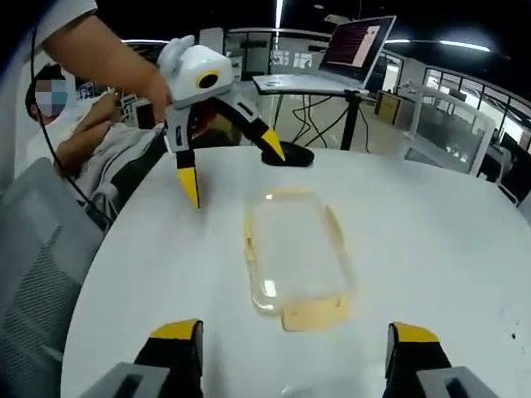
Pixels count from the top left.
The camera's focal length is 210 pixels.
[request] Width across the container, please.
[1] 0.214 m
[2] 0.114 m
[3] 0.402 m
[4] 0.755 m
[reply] 2
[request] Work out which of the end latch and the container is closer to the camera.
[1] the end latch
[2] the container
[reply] 1
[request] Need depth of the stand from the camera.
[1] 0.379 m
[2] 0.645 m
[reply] 2
